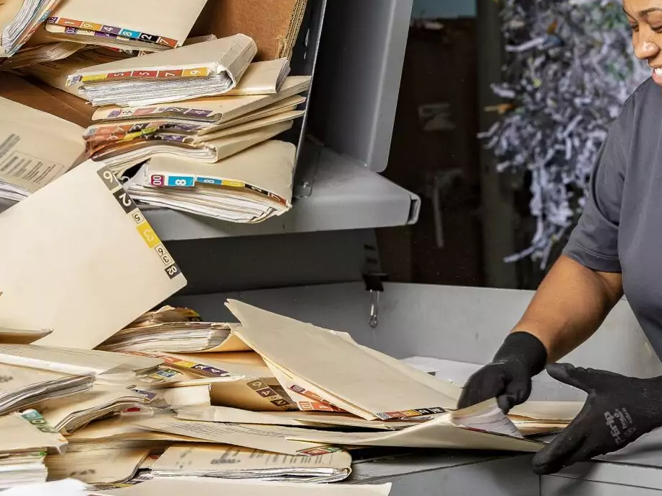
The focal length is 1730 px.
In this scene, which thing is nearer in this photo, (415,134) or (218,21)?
(218,21)

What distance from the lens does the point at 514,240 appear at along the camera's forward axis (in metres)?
5.12

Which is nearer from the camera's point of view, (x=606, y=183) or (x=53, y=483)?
(x=53, y=483)

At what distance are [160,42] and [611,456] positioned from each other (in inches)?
48.4

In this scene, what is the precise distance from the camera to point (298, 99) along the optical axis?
294 centimetres

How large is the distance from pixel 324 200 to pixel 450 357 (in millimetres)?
351

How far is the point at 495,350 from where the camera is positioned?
293cm

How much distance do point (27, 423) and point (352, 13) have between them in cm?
135

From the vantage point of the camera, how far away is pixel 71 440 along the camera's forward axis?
2015 millimetres

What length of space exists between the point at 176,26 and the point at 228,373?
2.85ft

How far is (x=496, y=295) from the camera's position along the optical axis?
293 centimetres

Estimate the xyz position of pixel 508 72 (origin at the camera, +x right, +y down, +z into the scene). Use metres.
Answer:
(0.49, -0.49, 4.77)

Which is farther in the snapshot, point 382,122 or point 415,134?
point 415,134

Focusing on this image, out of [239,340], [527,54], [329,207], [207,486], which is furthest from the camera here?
[527,54]

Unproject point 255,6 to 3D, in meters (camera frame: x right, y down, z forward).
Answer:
(-0.13, -0.42, 3.04)

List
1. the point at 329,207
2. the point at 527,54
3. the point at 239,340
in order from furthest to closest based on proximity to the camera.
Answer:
1. the point at 527,54
2. the point at 329,207
3. the point at 239,340

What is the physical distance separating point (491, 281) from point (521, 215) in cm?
22

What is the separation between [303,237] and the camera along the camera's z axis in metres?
3.06

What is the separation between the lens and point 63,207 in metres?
2.63

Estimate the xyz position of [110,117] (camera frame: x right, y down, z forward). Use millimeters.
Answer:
(-357, -214, 2890)

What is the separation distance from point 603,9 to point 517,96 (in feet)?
1.33

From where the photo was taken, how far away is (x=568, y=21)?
4567mm

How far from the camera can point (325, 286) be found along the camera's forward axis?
3096 mm
